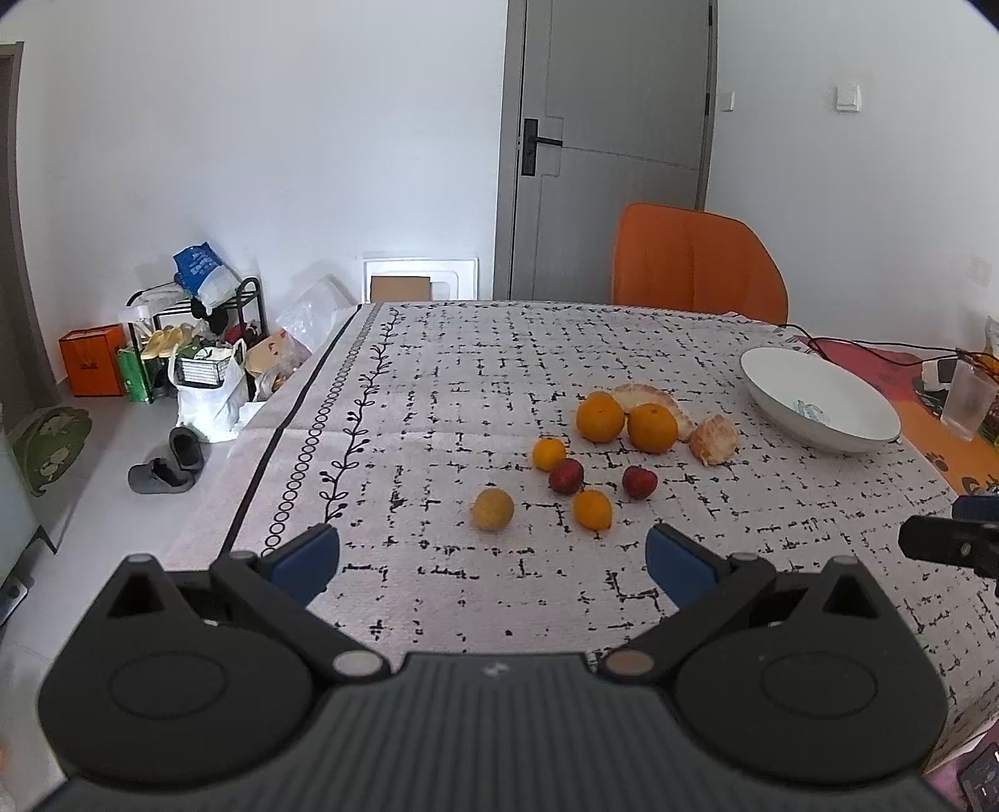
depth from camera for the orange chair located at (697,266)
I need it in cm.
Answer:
The orange chair located at (697,266) sits about 94.6 cm away.
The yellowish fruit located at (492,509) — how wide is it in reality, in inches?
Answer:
I'd estimate 1.0 in.
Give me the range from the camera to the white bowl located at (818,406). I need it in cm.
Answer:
Around 44.3 cm.
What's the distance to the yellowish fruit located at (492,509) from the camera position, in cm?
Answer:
That's 27.7 cm.
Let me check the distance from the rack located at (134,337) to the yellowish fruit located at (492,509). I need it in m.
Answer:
2.123 m or so.
